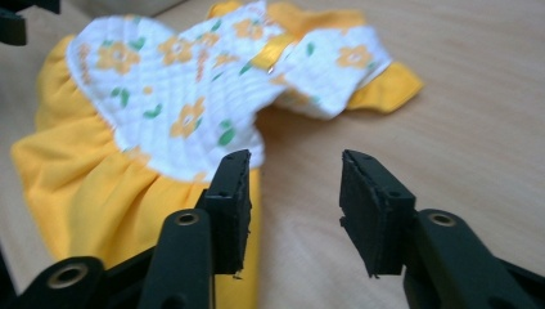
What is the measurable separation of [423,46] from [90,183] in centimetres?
28.2

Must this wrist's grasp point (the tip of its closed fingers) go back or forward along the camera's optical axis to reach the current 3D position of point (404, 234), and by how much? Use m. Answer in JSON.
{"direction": "back", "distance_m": 0.040}

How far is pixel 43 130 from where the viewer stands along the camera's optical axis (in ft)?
0.70

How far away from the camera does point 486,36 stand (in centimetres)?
24.6

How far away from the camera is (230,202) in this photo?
0.239 ft

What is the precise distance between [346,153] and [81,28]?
0.41 m

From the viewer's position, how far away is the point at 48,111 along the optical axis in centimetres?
21.0

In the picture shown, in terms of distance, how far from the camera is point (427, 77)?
0.734 ft

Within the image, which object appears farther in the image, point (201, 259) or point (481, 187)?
point (481, 187)

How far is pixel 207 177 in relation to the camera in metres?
0.15

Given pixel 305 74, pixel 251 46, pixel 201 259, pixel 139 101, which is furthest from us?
pixel 251 46

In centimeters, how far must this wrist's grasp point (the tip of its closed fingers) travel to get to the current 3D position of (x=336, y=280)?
6.6

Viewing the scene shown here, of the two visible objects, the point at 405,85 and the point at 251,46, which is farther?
the point at 251,46

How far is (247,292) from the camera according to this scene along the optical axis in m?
0.12

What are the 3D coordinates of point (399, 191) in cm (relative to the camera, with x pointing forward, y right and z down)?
(7.3, 3.3, 0.9)

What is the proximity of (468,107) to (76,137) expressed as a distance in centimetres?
27.9

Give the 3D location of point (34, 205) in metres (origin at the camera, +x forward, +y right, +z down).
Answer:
(0.179, -0.154, 0.032)

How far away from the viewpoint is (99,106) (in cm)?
20.1

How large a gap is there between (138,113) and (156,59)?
0.05m

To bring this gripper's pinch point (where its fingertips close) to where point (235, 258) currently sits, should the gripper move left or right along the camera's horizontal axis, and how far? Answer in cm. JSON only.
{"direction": "left", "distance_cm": 1.9}

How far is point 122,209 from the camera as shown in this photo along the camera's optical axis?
14.9 centimetres

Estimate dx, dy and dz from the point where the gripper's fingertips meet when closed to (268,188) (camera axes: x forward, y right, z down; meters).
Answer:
(0.066, -0.011, 0.013)

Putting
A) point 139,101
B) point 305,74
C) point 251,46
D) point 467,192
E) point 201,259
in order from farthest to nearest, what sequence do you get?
point 251,46, point 305,74, point 139,101, point 467,192, point 201,259

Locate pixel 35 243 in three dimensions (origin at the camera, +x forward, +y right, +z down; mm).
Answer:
(174, -148, 56)

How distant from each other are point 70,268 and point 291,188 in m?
0.13

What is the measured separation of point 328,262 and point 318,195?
0.04 meters
